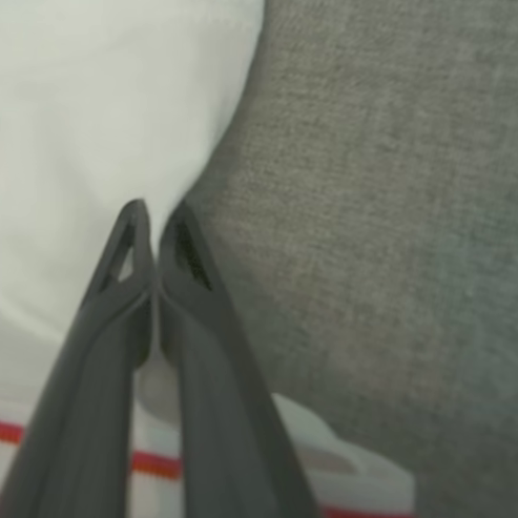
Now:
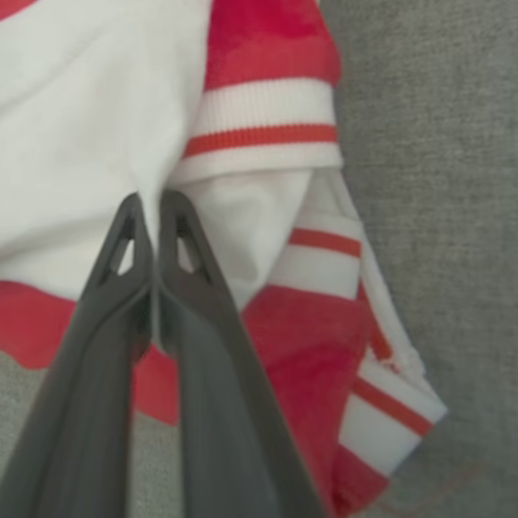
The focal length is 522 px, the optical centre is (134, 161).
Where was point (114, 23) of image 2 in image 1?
moved
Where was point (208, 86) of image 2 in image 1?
moved
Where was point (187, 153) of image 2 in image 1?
moved
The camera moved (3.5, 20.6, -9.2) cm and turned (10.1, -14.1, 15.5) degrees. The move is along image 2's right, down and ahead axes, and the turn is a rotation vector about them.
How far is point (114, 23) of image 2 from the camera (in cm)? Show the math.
Same point in image 1: it moved, so can't triangulate
Depth by eye: about 10.7 cm
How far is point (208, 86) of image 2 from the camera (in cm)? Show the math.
Same point in image 1: it moved, so can't triangulate
Depth by eye: about 10.2 cm
